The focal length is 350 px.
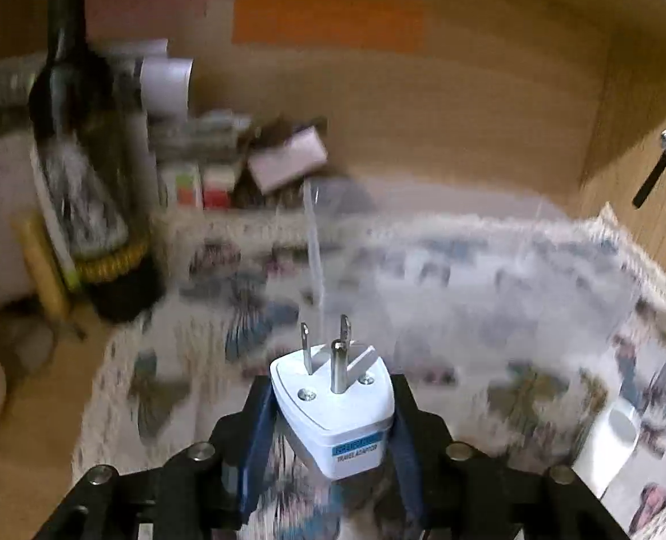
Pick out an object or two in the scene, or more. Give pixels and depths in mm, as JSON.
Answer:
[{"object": "white travel adapter plug", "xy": [334, 418], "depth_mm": 91}, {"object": "dark wine bottle", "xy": [84, 155], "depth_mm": 174}]

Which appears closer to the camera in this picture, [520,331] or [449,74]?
[520,331]

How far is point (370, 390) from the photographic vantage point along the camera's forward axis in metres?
0.100

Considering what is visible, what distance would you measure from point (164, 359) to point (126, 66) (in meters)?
0.223

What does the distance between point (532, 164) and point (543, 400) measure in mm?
373

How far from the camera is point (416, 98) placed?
376 mm

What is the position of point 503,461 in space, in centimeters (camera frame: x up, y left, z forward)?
(-11.3, -10.3, 17.0)

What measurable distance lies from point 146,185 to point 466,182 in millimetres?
389

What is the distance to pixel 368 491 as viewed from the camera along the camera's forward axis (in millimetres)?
157

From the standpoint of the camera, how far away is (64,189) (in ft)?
0.582

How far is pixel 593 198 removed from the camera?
439 mm

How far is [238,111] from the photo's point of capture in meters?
0.354

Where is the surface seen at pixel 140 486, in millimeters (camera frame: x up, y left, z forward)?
(-49, 45, 61)

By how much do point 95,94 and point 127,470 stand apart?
231mm

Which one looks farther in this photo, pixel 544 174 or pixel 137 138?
pixel 544 174

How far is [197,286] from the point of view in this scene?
0.272m

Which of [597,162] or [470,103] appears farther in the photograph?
[597,162]

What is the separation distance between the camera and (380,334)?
25.3cm
